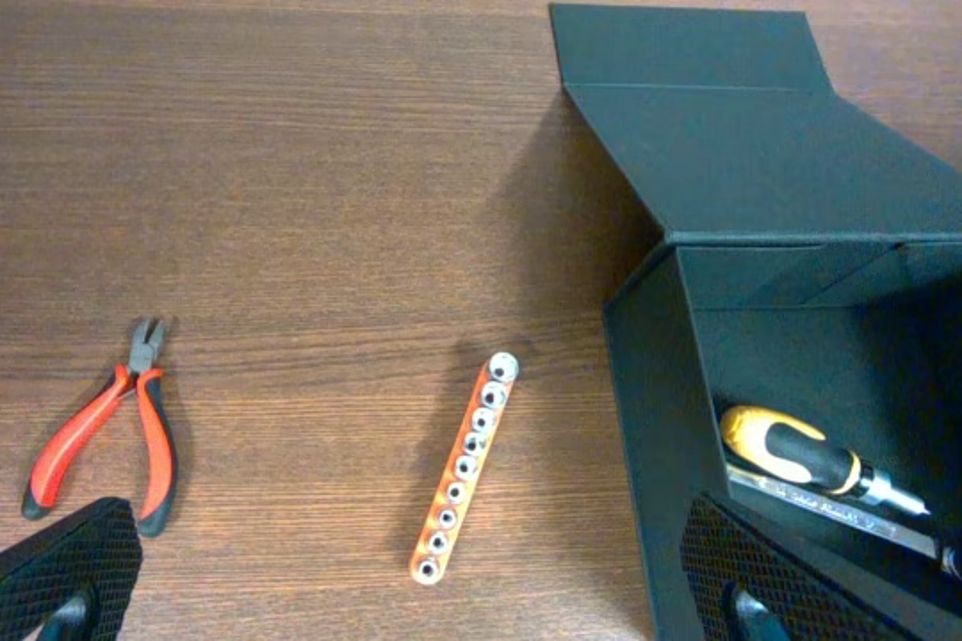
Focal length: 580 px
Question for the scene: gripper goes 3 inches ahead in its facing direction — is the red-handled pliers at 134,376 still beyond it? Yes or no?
yes
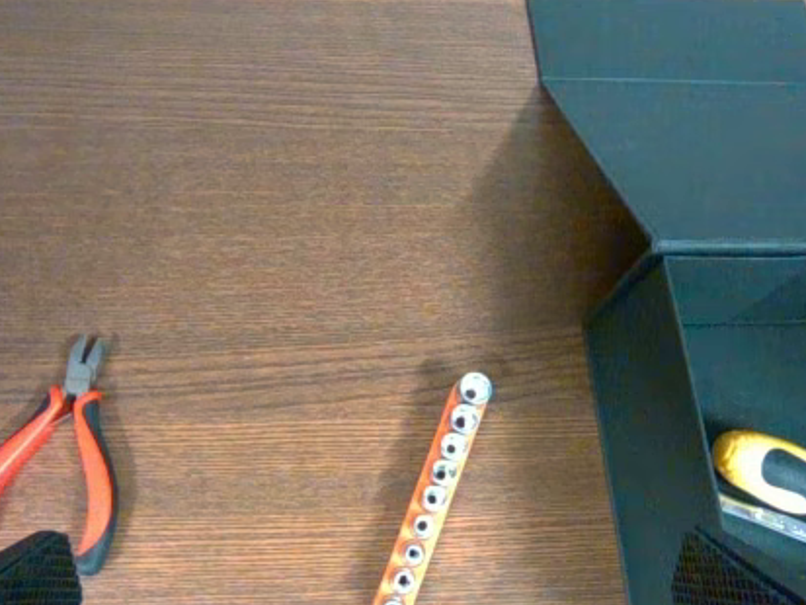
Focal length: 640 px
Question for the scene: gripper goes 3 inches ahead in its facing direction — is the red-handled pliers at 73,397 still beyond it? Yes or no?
yes
